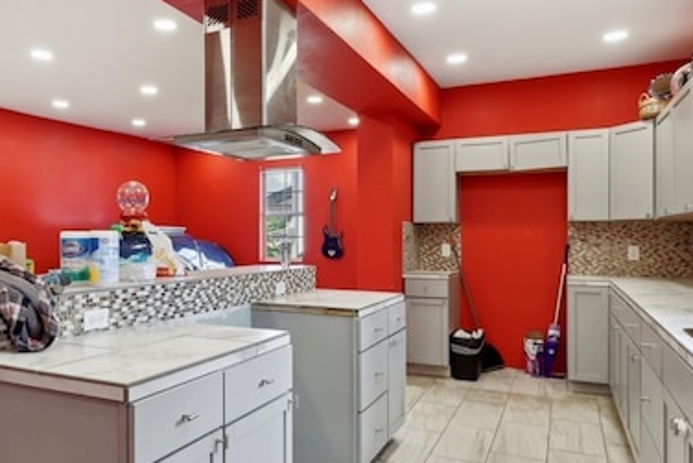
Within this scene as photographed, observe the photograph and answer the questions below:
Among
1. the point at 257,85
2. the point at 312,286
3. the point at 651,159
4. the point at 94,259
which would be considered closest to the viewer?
the point at 94,259

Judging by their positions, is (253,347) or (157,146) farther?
(157,146)

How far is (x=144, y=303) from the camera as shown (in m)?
2.11

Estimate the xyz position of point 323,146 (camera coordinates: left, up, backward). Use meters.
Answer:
(0.13, 0.42, -2.71)

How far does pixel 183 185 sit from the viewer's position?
336 inches

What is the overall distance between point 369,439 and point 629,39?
355 centimetres

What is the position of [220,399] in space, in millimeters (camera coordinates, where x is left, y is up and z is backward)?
(401, -526, -1622)

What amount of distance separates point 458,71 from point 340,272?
340 cm

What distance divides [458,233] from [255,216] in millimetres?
3493

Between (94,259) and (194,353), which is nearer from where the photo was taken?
(194,353)

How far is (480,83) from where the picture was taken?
17.8 feet

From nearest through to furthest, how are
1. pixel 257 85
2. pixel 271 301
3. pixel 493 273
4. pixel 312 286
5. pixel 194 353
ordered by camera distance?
pixel 194 353 → pixel 257 85 → pixel 271 301 → pixel 312 286 → pixel 493 273

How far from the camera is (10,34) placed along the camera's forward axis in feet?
12.2

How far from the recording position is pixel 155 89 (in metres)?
5.33

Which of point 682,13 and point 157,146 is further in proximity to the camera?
point 157,146

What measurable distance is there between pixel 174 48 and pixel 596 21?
10.2 ft

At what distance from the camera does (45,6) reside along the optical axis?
3.30 m

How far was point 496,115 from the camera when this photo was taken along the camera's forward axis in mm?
5372

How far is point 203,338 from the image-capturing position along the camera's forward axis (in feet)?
6.13

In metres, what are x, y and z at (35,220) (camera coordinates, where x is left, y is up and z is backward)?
(3.82, 0.13, -6.13)

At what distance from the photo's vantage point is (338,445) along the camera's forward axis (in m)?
2.79

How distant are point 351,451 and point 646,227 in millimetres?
3533

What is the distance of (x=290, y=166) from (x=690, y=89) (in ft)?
17.5
